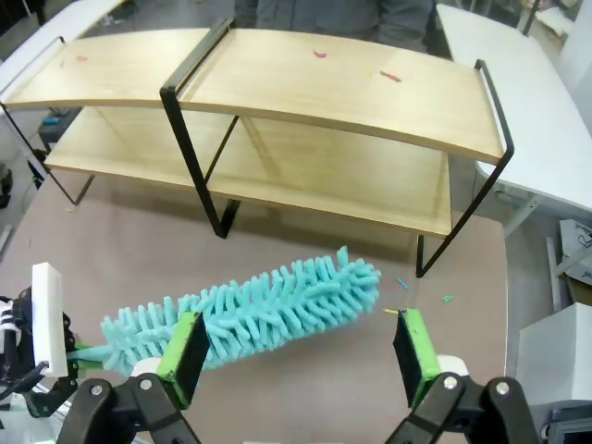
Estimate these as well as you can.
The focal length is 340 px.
How much farther into the scene does the shelves at (352, 97) lie than the duster at (250, 310)? [mm] Digits only.

61

distance camera the surface at (82, 203)
[mm] Digits only.

706

Report the depth value at the surface at (471, 61). [mm] Digits only.

1015

Of the two, the surface at (385, 265) and the surface at (499, 69), which is closest to the camera?

surface at (385, 265)

Compute the depth of the surface at (277, 241) in camera coordinates. [mm] Digits only.

657

As seen in the photo, which lies farther from the camera: the surface at (317, 418) or the surface at (124, 203)?

surface at (124, 203)

